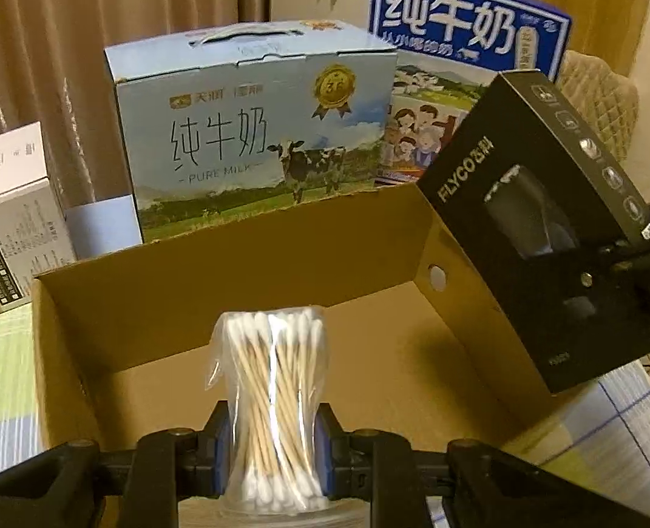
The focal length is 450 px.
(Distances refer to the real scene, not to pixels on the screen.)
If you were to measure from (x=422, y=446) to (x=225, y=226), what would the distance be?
0.226 m

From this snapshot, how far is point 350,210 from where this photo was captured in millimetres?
351

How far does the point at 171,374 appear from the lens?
352mm

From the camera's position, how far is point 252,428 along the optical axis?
12.6 cm

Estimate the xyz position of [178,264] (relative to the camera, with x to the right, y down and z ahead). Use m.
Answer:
(-0.101, 0.000, 0.304)

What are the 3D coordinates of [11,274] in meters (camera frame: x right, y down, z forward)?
(-0.293, 0.004, 0.354)

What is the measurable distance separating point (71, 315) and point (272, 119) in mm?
246

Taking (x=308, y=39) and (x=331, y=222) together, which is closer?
(x=331, y=222)

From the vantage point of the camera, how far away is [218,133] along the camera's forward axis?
1.269 ft

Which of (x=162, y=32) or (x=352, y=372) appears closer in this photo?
(x=352, y=372)

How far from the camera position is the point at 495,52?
1.456 feet

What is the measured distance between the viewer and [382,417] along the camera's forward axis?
34.9cm

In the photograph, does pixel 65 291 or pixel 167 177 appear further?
pixel 167 177

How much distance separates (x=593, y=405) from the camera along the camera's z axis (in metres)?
0.373

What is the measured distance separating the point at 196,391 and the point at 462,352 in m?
0.242

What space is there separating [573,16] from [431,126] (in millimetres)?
386

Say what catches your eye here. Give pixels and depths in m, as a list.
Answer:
- swab pack [274, 409]: 0.130 m
- cardboard box [306, 258]: 0.364 m

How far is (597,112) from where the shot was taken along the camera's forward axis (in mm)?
684
